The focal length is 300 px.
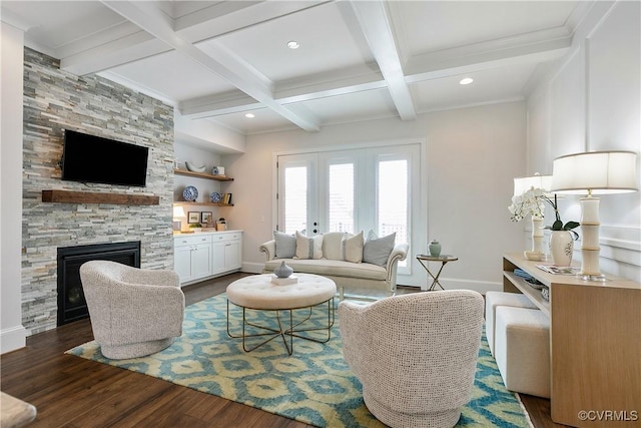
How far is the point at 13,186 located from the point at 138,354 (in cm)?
184

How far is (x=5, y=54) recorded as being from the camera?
8.27 feet

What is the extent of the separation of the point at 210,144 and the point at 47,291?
10.5 feet

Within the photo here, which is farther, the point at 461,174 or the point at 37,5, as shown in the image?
the point at 461,174

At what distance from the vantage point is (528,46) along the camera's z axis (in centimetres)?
279

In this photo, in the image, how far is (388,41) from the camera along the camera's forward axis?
8.47ft

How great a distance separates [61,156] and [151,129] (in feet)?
3.95

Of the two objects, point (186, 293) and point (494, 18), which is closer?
point (494, 18)

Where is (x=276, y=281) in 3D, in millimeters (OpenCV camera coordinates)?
(-402, 619, 2729)

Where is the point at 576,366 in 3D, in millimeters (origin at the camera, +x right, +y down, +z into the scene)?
(1409, 838, 1629)

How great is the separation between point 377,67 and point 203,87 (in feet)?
7.54

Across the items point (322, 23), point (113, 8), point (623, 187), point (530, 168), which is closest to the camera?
point (623, 187)

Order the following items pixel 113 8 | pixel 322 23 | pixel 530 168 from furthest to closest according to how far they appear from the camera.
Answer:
pixel 530 168 → pixel 322 23 → pixel 113 8

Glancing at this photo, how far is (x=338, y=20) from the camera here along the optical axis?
2.56 m

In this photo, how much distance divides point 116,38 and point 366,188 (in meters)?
3.69

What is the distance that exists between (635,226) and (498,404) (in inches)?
54.4

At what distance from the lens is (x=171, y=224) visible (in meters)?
4.41

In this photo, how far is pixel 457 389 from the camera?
1.54 m

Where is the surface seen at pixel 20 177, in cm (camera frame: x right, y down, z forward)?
(-266, -32, 263)

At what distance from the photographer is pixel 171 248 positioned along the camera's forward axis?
173 inches

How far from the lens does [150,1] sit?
2.29 m

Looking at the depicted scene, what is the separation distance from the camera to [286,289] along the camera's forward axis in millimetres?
2559

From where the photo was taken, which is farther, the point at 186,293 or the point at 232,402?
the point at 186,293
